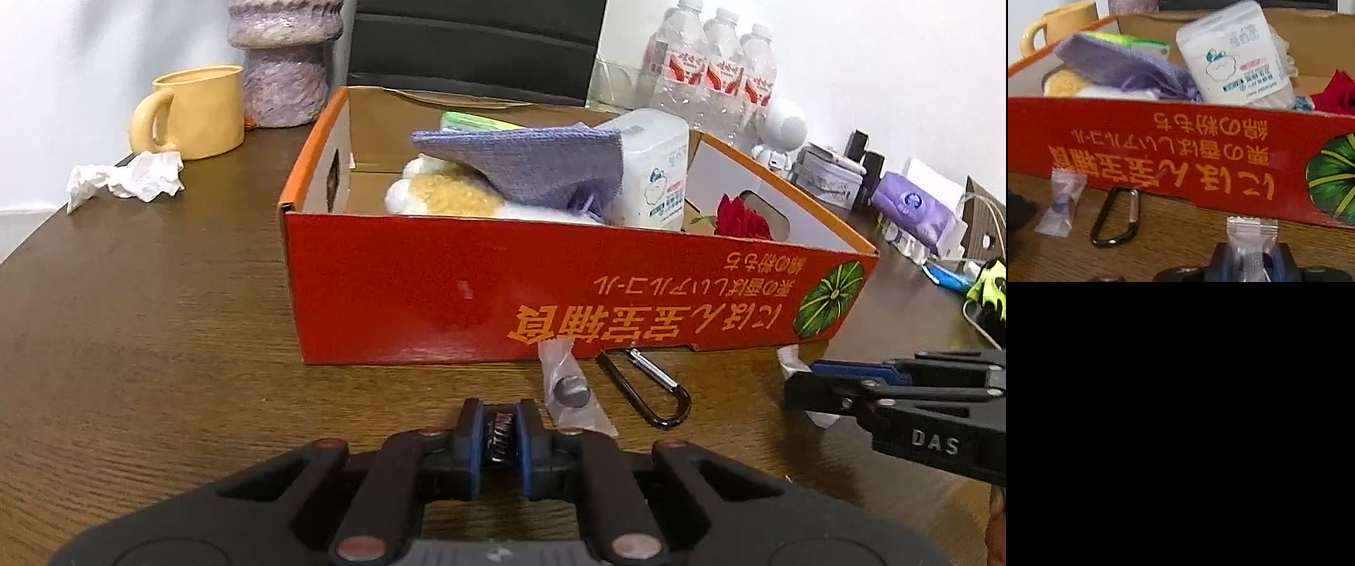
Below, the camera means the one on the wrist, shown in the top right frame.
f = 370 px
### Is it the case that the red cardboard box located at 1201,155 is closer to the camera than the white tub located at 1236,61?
yep

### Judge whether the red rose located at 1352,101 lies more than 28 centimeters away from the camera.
nope

